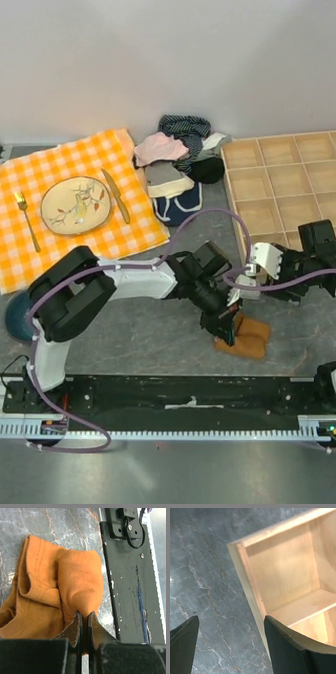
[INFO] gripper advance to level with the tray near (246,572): 3.8 cm
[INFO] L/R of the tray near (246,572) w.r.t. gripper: Right
